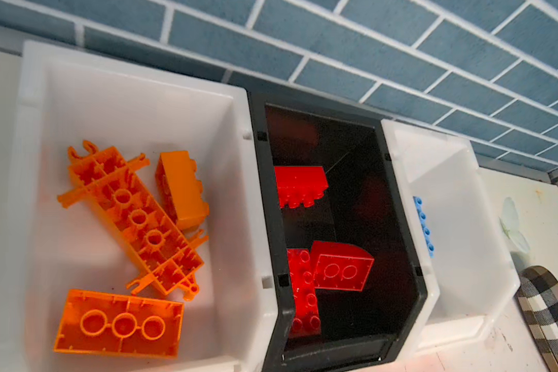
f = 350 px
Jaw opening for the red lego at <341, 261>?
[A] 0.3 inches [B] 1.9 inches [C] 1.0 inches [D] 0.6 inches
B

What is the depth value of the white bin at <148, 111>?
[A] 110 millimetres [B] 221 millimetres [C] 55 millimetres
B

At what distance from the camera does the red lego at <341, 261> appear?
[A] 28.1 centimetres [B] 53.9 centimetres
A

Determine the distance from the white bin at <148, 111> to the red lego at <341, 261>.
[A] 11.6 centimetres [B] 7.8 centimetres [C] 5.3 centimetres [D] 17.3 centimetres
D

